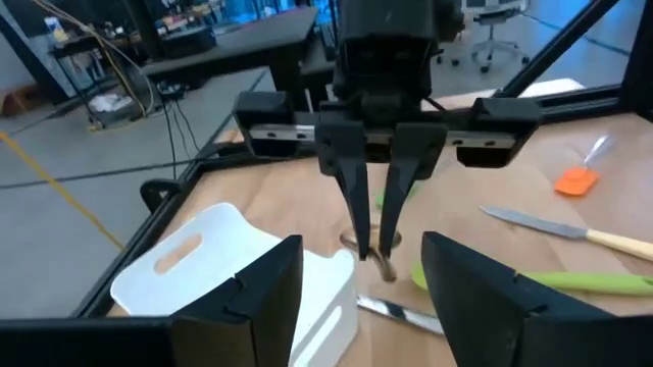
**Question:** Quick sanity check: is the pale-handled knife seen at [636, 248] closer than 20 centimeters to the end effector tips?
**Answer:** no

